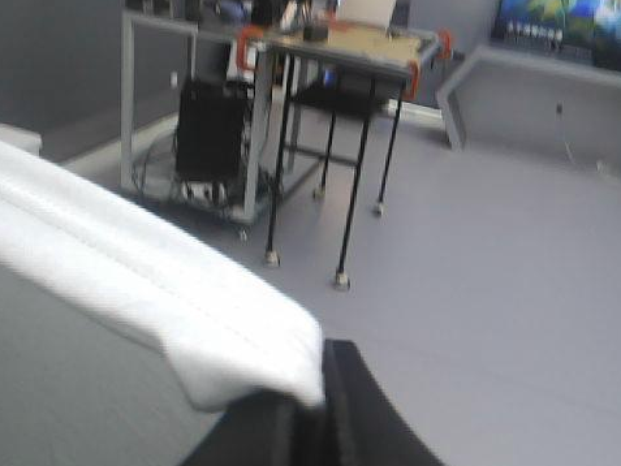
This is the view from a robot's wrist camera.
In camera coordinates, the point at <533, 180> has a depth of 4.5 metres.
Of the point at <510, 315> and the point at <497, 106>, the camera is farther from the point at <497, 106>.
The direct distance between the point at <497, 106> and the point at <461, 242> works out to 2.0 metres.
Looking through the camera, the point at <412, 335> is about 2.6 metres away.
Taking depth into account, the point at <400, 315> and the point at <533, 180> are 2.3 metres apart.
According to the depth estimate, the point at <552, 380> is 2.4 metres from the camera.
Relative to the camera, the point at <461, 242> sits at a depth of 3.4 metres.
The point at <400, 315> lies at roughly 2.7 metres from the camera.
